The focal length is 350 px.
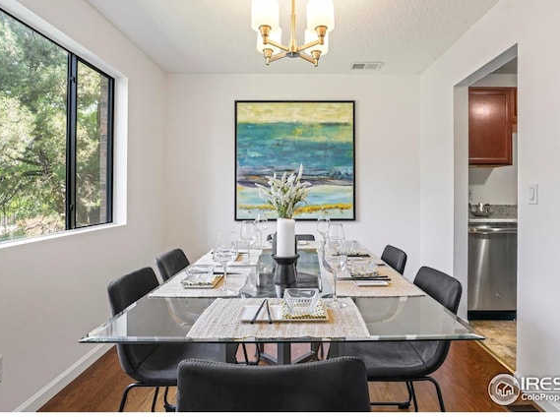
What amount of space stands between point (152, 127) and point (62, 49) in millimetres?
1198

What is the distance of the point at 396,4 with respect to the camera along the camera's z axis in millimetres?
2399

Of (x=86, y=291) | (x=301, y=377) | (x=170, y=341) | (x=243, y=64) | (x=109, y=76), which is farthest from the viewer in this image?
(x=243, y=64)

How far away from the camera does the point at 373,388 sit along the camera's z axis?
2.13 m

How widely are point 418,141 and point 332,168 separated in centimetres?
100

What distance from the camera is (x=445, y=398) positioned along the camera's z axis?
2001 mm

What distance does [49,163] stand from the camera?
7.43 feet

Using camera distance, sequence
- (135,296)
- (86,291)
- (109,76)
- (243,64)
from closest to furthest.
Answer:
(135,296)
(86,291)
(109,76)
(243,64)

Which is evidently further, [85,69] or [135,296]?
[85,69]

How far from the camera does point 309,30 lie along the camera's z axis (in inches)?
79.5

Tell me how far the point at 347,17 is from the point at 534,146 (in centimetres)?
155

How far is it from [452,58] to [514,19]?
0.89 metres

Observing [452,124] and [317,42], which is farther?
[452,124]

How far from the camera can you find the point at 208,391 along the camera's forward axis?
810mm

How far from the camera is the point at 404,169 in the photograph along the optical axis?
383 cm

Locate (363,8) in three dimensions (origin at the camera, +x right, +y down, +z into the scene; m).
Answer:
(0.59, -1.41, 2.45)

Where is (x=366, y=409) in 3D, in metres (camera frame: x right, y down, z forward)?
(0.21, 0.48, 0.83)

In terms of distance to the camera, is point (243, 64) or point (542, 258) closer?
point (542, 258)

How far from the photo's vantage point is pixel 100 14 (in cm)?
262

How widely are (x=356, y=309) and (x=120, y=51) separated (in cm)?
282

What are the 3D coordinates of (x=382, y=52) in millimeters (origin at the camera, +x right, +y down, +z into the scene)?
(947, -1451, 3226)

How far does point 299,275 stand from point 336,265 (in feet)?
0.98

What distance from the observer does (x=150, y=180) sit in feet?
11.6
